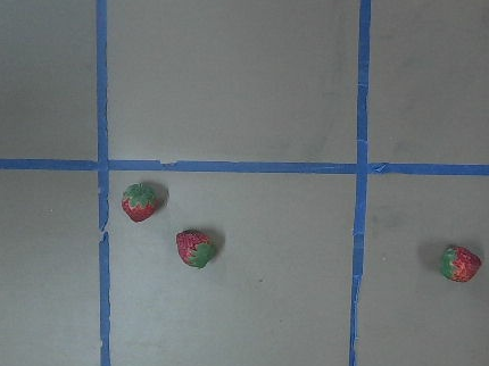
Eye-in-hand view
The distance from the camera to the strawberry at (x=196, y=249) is 0.472 m.
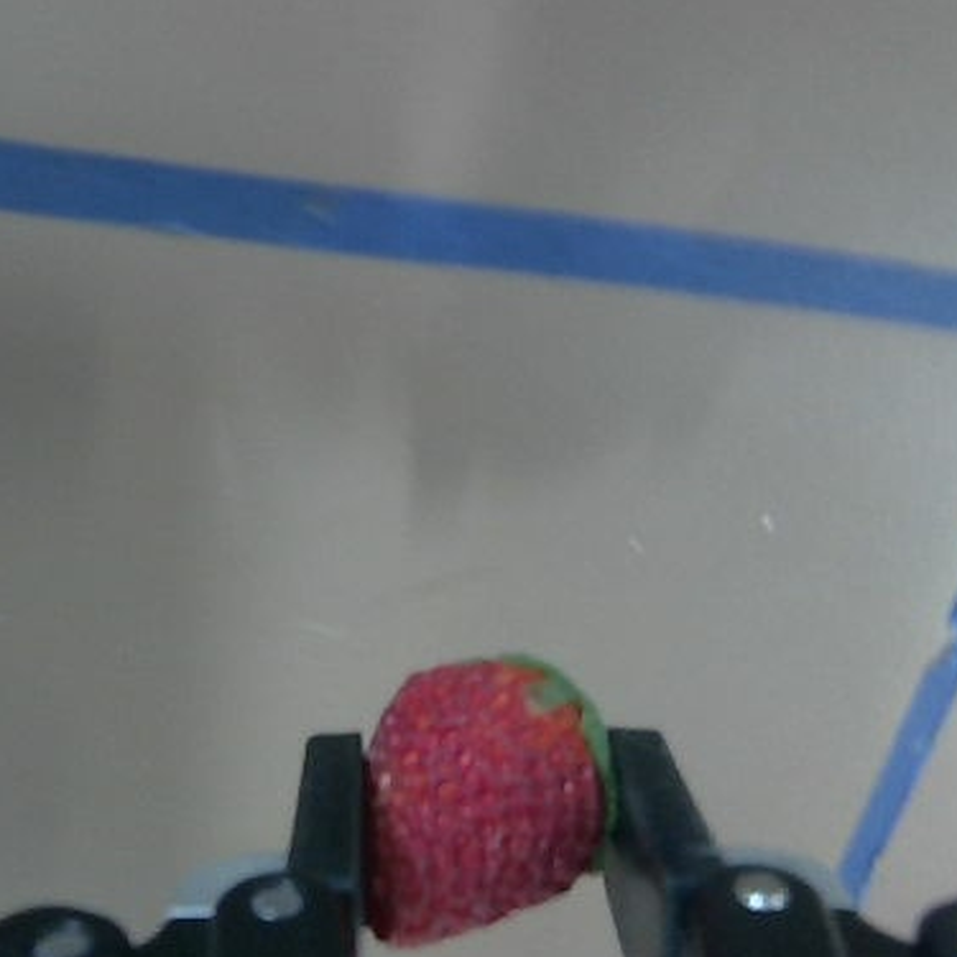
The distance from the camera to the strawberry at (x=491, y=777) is 0.134 m.
